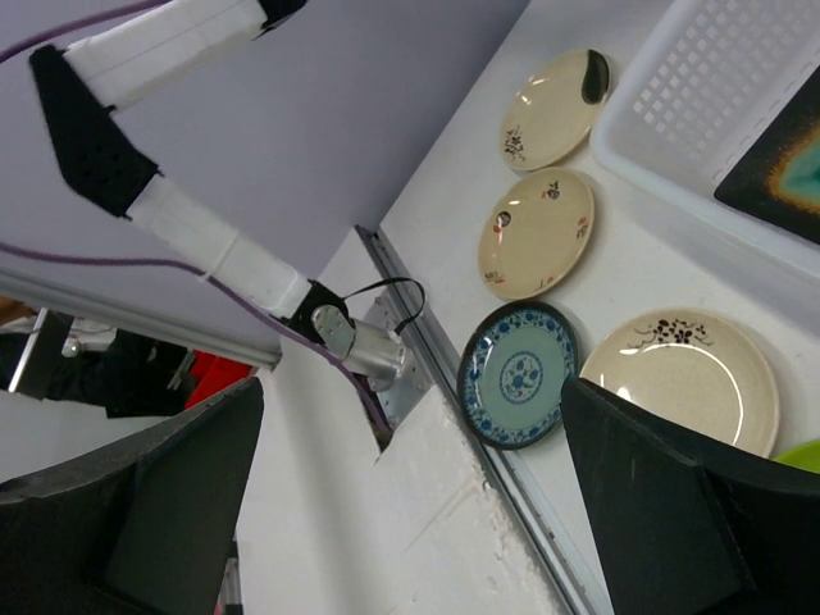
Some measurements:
Splitting the photo down the middle, which half would be safe to throw away if the part of the plastic bin @ (721, 64) is needed, right or left?
[A] left
[B] right
Answer: [A] left
The plastic bin @ (721, 64) would end up on which side, left or right, if the picture were turned through 360°?
[A] right
[B] left
Answer: [A] right
